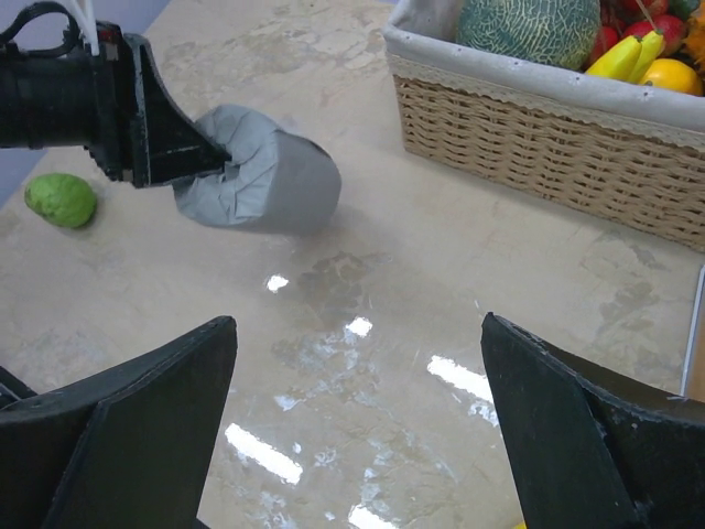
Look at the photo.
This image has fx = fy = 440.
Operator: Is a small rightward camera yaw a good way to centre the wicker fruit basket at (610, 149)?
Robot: Yes
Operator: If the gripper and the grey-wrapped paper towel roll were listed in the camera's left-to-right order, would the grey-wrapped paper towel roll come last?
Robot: No
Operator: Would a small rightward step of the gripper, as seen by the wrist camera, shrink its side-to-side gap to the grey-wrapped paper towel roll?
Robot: No
